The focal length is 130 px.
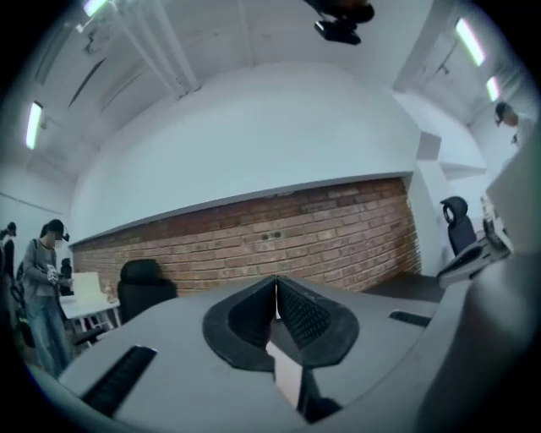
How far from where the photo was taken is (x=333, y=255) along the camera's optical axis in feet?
2.177

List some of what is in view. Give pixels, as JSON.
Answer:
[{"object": "person", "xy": [42, 287]}]

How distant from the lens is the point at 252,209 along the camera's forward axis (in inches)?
29.11

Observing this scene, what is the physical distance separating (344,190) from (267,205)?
0.492 metres

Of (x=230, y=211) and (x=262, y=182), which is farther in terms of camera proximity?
(x=230, y=211)

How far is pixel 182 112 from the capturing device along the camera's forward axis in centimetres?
81.4

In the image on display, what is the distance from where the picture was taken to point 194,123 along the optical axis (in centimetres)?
75.1

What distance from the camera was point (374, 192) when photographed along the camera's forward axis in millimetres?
723

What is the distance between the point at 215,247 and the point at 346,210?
811 millimetres

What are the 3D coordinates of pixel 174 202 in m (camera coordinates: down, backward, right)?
(-0.073, -0.629, -0.575)

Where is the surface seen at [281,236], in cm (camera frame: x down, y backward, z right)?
(11.9, -70.1, 4.2)

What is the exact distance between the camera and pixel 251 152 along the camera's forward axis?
65.4cm

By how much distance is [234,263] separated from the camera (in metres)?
0.680

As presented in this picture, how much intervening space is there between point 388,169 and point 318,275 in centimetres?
76.7

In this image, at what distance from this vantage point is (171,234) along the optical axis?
2.401 feet

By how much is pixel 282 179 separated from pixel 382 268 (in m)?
0.822

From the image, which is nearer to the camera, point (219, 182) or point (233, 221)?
point (219, 182)
